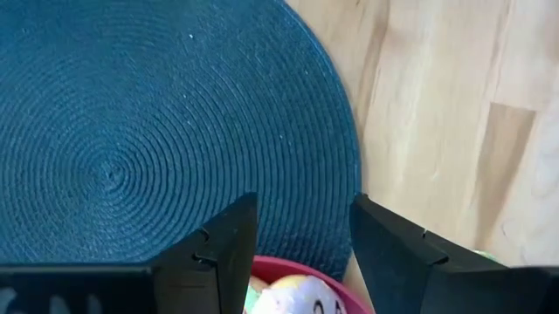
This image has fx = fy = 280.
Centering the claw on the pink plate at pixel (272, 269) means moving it 0.6 inches to the left and 3.0 inches down.
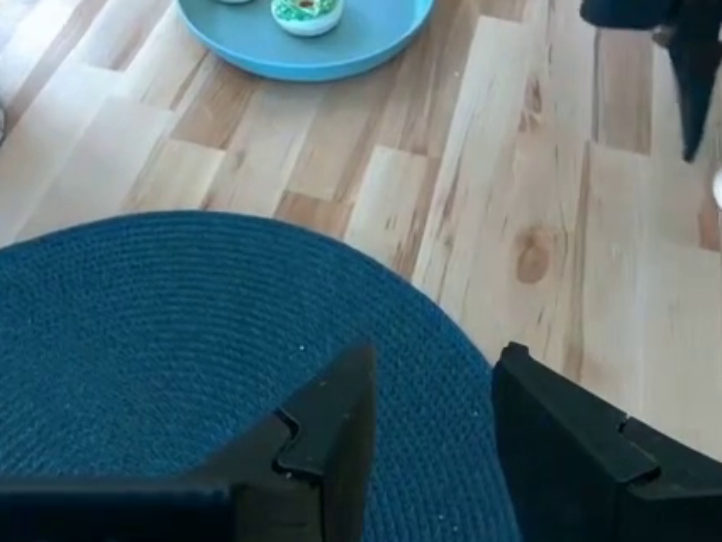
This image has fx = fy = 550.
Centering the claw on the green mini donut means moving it 2.8 inches to the left and 4.2 inches up.
